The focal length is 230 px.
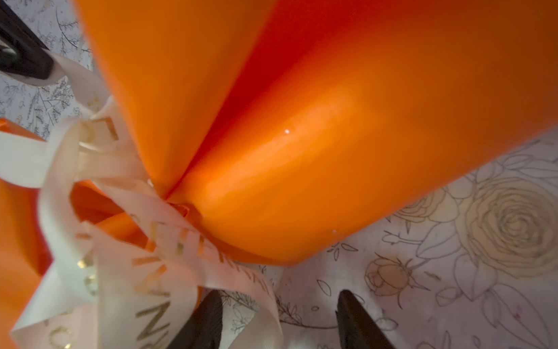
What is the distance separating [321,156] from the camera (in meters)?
0.06

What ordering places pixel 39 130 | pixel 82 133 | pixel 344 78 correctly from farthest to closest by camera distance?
pixel 39 130 > pixel 82 133 > pixel 344 78

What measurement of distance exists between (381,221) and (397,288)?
0.097ft

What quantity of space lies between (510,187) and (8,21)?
0.27 metres

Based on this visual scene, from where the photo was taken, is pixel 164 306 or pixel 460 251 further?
pixel 460 251

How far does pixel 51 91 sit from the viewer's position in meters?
0.24

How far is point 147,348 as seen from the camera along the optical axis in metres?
0.07

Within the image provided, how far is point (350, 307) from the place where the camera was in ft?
0.27

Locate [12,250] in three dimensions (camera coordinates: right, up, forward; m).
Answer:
(-0.094, -0.025, 0.080)

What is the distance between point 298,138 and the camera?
0.206ft

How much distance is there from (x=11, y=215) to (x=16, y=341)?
0.128 ft

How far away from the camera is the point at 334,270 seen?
11.8 centimetres

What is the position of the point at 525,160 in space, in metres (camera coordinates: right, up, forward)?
(0.108, 0.006, 0.100)

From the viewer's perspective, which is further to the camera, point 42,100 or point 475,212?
point 42,100

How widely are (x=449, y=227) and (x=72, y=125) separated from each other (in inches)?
6.18

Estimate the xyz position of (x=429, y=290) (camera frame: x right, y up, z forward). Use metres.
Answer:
(0.068, -0.049, 0.103)

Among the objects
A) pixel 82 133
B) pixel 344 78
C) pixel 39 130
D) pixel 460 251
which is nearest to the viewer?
pixel 344 78

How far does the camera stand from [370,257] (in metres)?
0.11

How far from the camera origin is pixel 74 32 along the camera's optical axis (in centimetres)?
24.3

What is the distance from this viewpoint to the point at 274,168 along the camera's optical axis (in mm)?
68

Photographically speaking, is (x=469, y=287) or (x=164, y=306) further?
(x=469, y=287)

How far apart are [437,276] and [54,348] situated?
5.90 inches

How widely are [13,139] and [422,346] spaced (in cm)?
17.0
